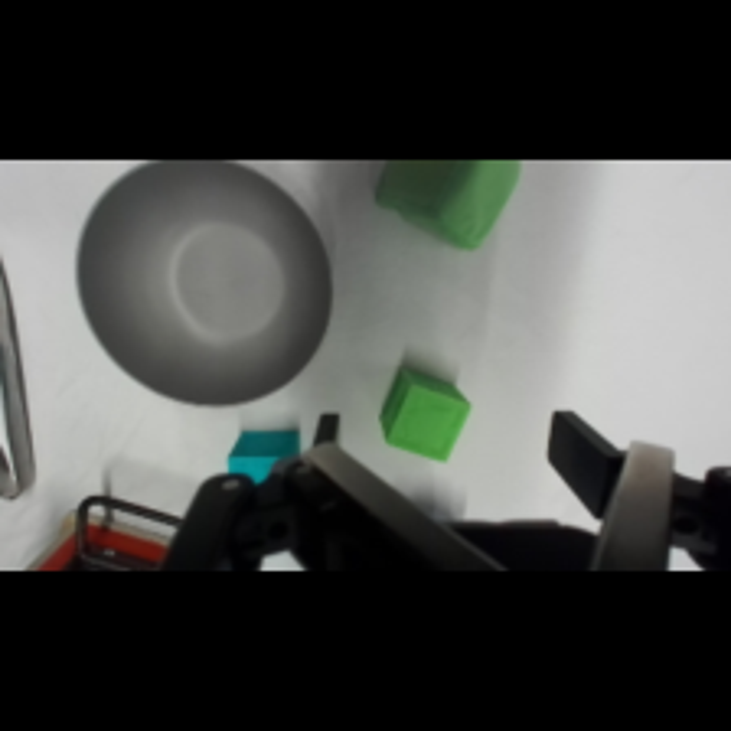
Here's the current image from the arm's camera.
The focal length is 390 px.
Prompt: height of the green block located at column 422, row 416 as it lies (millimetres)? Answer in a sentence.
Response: It stands 50 millimetres high.

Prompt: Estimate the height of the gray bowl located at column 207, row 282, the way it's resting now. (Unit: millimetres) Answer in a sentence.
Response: Its top is 57 millimetres up.

